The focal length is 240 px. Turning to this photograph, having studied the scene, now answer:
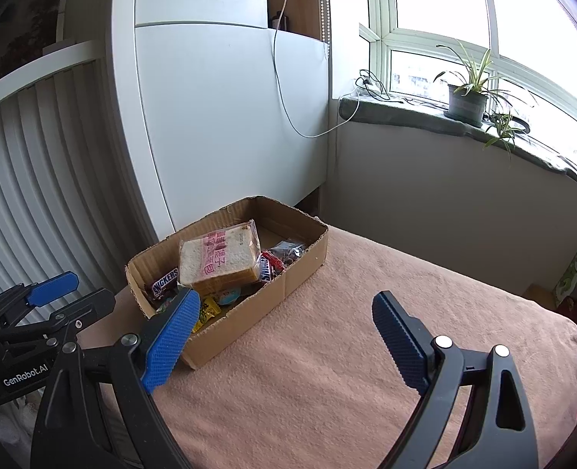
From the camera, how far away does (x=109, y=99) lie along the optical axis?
0.240 m

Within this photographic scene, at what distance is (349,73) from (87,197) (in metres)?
0.937

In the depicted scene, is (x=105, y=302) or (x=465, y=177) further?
(x=465, y=177)

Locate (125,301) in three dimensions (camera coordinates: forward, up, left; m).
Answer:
(0.301, -0.110, 0.259)

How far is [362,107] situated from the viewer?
0.653 meters

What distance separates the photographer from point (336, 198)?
90.5 cm

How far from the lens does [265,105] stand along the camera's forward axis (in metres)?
0.480

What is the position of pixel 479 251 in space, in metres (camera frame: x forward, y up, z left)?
(0.633, -0.067, -0.680)

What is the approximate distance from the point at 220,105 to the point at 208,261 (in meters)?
0.295

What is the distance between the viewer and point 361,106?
2.149 feet

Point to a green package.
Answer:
[572, 273]

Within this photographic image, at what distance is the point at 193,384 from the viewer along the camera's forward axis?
207 mm

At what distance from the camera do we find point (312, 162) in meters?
0.751

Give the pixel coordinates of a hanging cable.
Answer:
(287, 115)

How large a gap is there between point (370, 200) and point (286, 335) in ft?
2.212

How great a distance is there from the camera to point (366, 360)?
0.233m

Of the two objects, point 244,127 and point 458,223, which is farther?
point 458,223

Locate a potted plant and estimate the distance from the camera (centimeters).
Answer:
(467, 99), 47.1 centimeters

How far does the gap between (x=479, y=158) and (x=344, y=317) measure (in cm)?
63.9

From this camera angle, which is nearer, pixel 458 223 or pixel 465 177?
pixel 465 177

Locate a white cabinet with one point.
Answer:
(224, 119)
